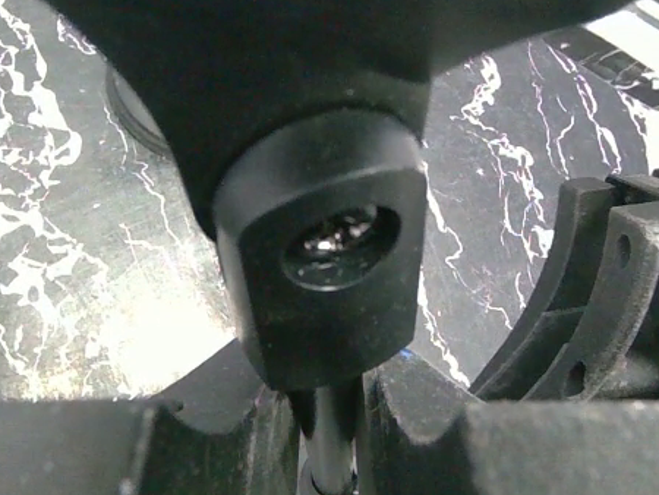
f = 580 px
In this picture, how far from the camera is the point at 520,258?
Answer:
Approximately 42.3cm
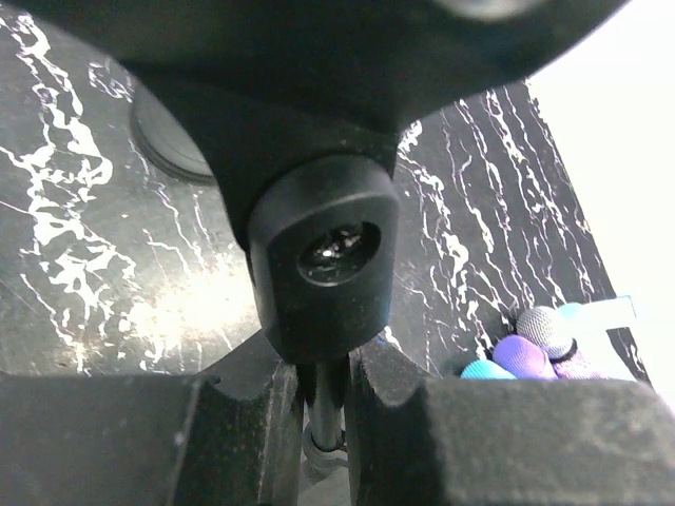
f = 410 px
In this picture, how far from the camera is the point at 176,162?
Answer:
Approximately 31.5cm
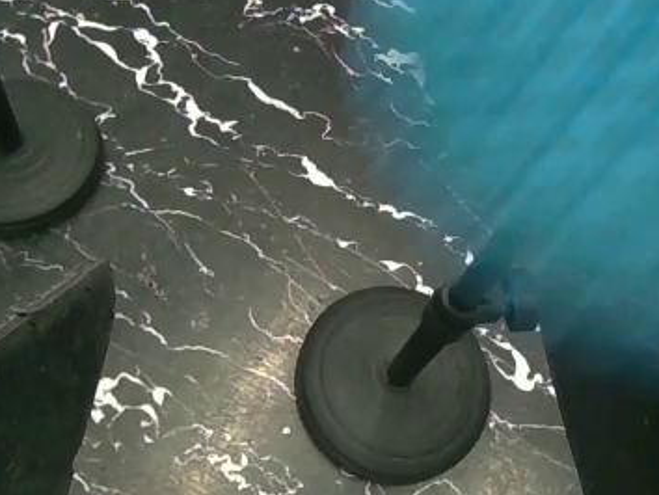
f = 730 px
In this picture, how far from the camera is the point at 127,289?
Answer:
Approximately 44.0cm
